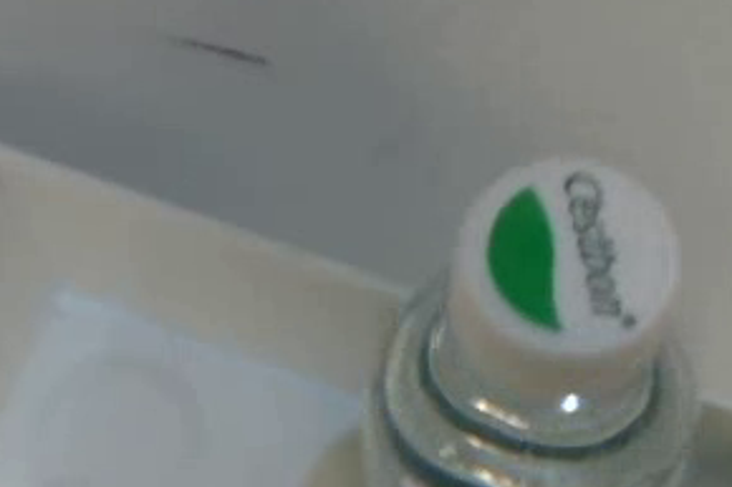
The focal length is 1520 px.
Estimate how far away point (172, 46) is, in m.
0.46
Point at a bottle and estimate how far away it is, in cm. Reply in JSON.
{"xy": [533, 404], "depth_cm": 22.8}
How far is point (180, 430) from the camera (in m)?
0.41
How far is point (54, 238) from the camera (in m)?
0.39
